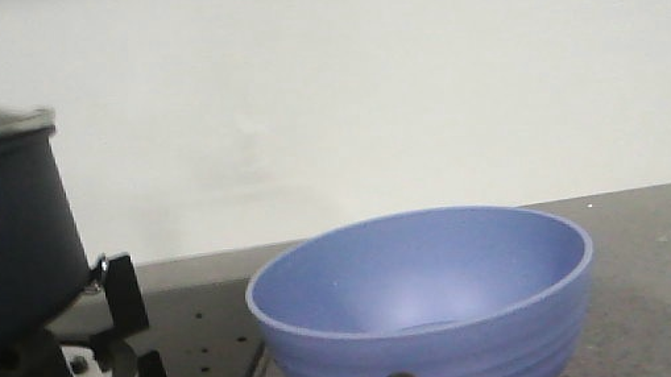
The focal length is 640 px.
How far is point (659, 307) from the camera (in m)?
0.355
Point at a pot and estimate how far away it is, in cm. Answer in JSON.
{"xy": [25, 269], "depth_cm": 29.2}
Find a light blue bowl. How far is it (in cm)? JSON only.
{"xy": [464, 298], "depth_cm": 34.7}
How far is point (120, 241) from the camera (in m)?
0.612
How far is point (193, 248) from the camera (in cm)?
61.4
